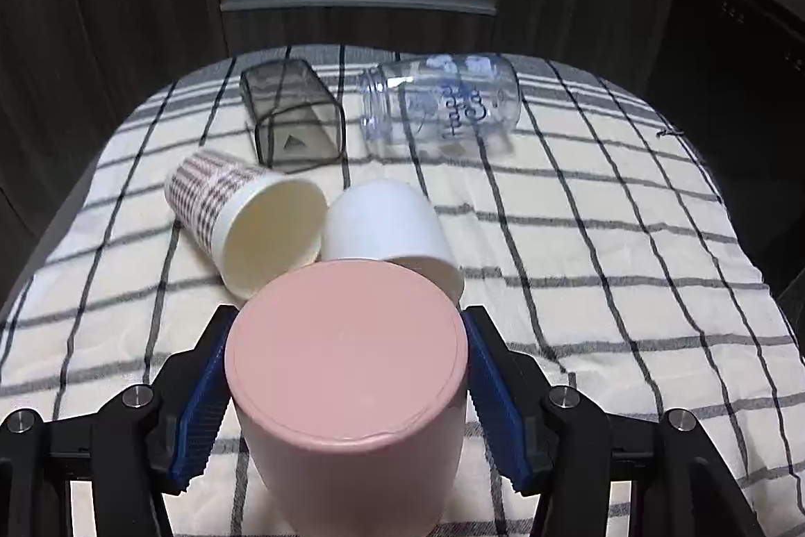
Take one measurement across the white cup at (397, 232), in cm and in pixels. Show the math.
Real span ≈ 6.7 cm
Edge pixels: (328, 209), (452, 251)
Span in the image = sqrt((452 - 328)^2 + (251 - 209)^2) = 131 px
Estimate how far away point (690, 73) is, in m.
0.633
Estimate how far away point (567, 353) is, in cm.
20.9
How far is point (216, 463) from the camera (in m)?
0.172
